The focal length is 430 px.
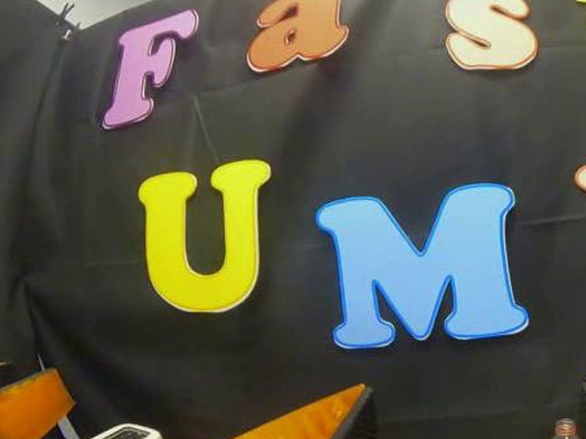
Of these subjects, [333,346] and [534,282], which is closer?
[534,282]

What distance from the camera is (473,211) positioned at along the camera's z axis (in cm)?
66.6

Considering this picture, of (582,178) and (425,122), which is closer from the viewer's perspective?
(582,178)

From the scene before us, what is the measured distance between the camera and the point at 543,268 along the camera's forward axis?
60.8cm

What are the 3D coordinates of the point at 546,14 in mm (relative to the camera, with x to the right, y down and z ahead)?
(469, -493, 643)

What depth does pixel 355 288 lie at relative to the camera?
734mm

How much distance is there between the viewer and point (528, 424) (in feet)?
1.948

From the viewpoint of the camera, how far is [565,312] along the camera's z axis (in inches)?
22.98

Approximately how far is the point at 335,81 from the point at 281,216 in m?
0.317

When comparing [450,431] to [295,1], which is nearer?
[450,431]

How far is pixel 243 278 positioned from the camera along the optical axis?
796 millimetres

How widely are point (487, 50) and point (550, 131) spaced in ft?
0.757

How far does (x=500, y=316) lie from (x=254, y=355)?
47.7 centimetres

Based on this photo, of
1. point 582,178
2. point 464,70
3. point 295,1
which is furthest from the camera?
point 295,1

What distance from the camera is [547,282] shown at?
0.603m

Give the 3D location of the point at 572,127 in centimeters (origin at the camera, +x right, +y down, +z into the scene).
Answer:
(48.4, -19.4, 60.4)

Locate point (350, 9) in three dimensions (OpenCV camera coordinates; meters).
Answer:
(0.082, -0.518, 0.814)

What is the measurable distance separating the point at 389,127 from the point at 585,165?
0.371 metres

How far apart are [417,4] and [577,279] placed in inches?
28.20

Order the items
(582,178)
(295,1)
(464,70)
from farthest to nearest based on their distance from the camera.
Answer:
1. (295,1)
2. (464,70)
3. (582,178)

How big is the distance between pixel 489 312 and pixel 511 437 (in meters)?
0.293

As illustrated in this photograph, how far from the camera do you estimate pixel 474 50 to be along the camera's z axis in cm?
69.8

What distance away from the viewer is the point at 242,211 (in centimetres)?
81.2
